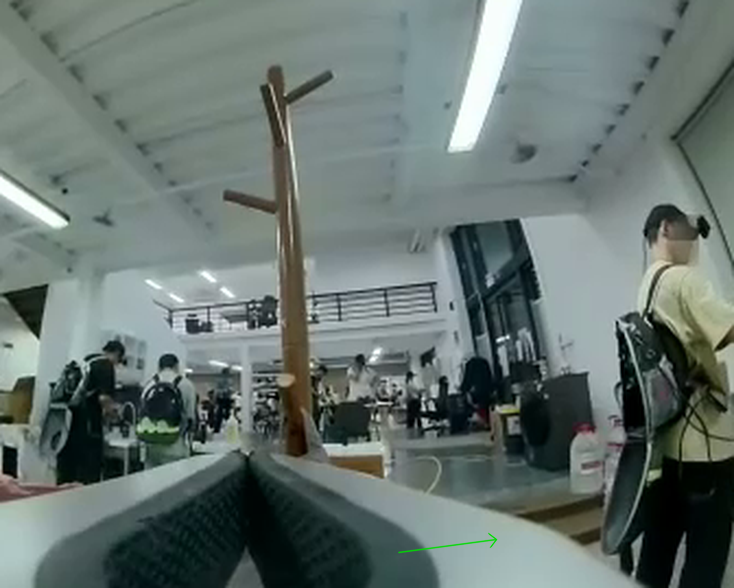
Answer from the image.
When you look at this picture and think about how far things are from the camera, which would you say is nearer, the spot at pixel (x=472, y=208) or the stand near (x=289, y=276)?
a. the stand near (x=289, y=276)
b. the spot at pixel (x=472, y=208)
a
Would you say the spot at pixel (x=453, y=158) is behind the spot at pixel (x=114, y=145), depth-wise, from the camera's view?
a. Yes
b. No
a
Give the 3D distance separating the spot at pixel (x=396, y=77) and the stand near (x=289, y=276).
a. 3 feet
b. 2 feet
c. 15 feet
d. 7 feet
d
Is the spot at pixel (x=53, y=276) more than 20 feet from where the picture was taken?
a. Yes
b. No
b
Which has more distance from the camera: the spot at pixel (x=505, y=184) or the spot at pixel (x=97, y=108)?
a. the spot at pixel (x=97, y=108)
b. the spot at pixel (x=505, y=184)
b
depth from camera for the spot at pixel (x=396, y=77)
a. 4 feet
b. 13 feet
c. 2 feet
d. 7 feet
d
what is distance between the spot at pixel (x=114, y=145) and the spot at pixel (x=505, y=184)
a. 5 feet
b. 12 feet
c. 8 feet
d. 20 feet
b
